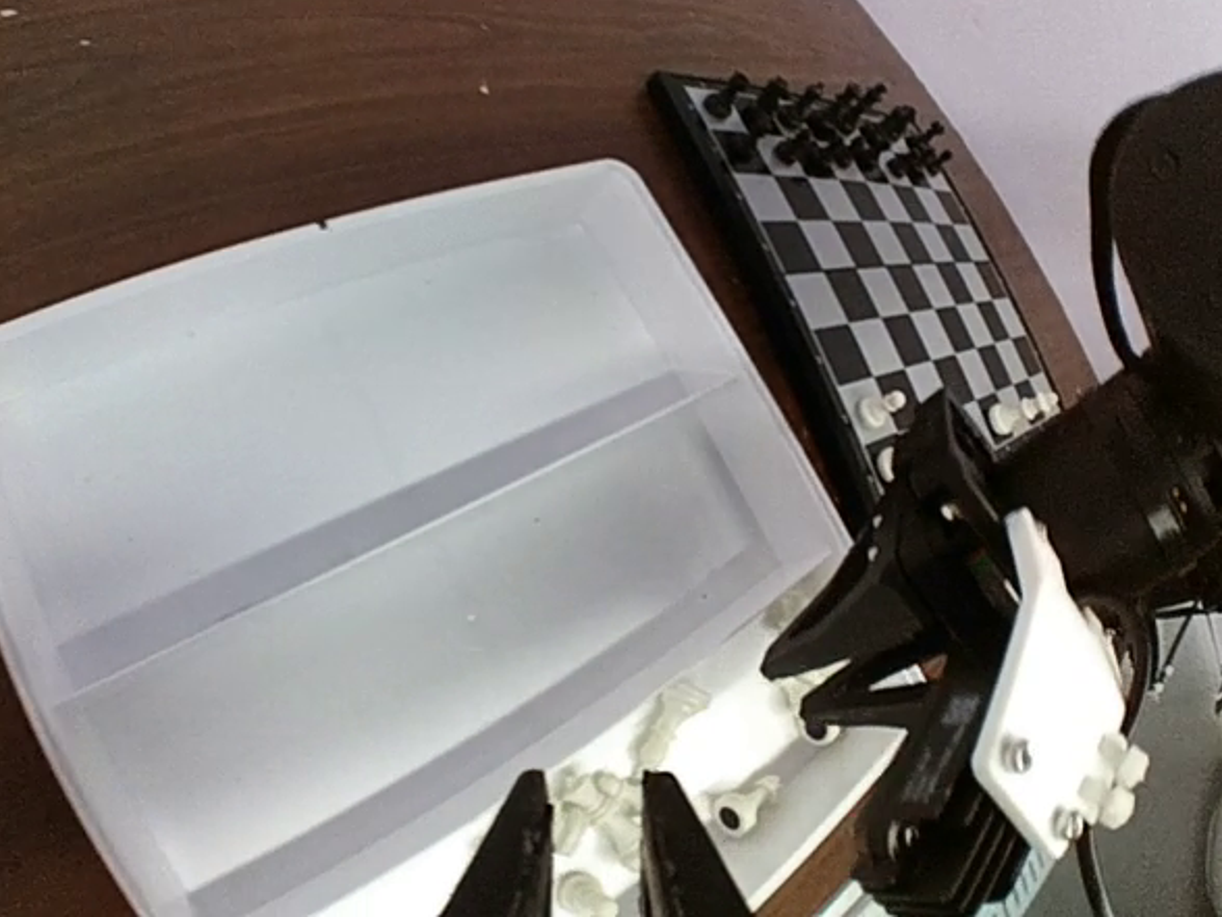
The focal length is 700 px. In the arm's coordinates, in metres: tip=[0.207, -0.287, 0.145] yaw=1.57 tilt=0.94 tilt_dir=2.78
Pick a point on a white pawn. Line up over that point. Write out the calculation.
White pawn: pixel (736, 807)
Where the gripper would land: (415, 760)
Error right in the image ≈ 0.115 m
Error up in the image ≈ -0.018 m
Image right, in the arm's axes = (cos(yaw), sin(yaw)) = (cos(1.57), sin(1.57)) = (0.001, 1.000)
Image up, in the arm's axes = (-sin(yaw), cos(yaw)) = (-1.000, 0.001)
Move = error right × image right + error up × image up = 0.115 × (0.001, 1.000) + (-0.018) × (-1.000, 0.001) = (0.018, 0.115) m
New position = tip + move = (0.207, -0.287) + (0.018, 0.115) = (0.225, -0.172) m
Distance to move = √(0.018² + 0.115²) = 0.116 m
Lined up before moving (within 0.02 m)? 0.116 ≥ 0.02, so no
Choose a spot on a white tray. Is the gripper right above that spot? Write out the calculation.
White tray: pixel (350, 510)
Where the gripper would land: (415, 760)
Error right in the image ≈ -0.028 m
Error up in the image ≈ 0.079 m
Image right, in the arm's axes = (cos(yaw), sin(yaw)) = (cos(1.57), sin(1.57)) = (0.001, 1.000)
Image up, in the arm's axes = (-sin(yaw), cos(yaw)) = (-1.000, 0.001)
Move = error right × image right + error up × image up = -0.028 × (0.001, 1.000) + 0.079 × (-1.000, 0.001) = (-0.079, -0.028) m
New position = tip + move = (0.207, -0.287) + (-0.079, -0.028) = (0.128, -0.315) m
Distance to move = √((-0.079)² + (-0.028)²) = 0.084 m
Lined up (within 0.02 m)? 0.084 ≥ 0.02, so no
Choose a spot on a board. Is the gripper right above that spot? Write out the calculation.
Board: pixel (875, 281)
Where the gripper would land: (415, 760)
Error right in the image ≈ 0.233 m
Error up in the image ≈ 0.251 m
Image right, in the arm's axes = (cos(yaw), sin(yaw)) = (cos(1.57), sin(1.57)) = (0.001, 1.000)
Image up, in the arm's axes = (-sin(yaw), cos(yaw)) = (-1.000, 0.001)
Move = error right × image right + error up × image up = 0.233 × (0.001, 1.000) + 0.251 × (-1.000, 0.001) = (-0.251, 0.233) m
New position = tip + move = (0.207, -0.287) + (-0.251, 0.233) = (-0.044, -0.054) m
Distance to move = √((-0.251)² + 0.233²) = 0.342 m
Lined up (within 0.02 m)? 0.342 ≥ 0.02, so no
